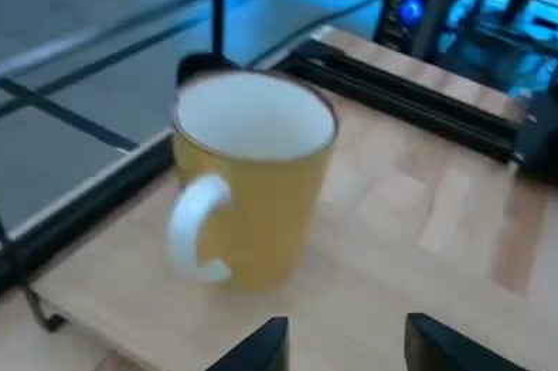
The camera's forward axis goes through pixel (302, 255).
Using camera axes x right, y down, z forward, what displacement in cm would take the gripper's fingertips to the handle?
(-5.7, -4.9, 11.3)
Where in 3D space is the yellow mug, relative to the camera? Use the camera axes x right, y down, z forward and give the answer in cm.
(-2.9, -7.8, 26.7)
